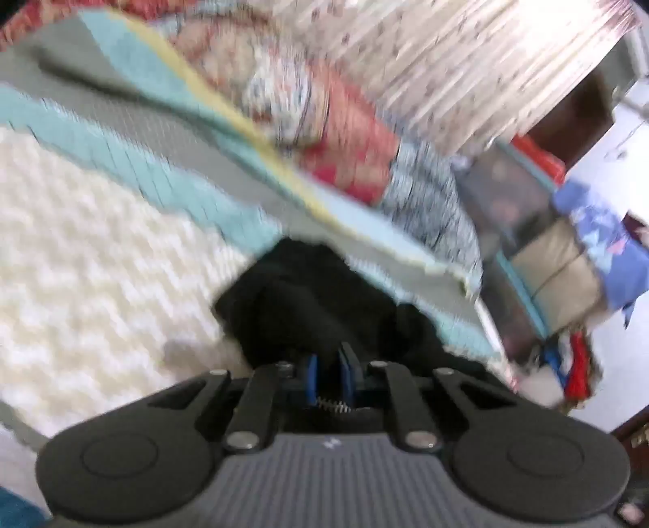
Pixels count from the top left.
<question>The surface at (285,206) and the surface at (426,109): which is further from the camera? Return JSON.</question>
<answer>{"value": "surface at (426,109)"}</answer>
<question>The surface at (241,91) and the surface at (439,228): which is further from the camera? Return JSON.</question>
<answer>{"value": "surface at (439,228)"}</answer>
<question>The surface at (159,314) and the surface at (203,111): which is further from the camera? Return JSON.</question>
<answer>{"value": "surface at (203,111)"}</answer>
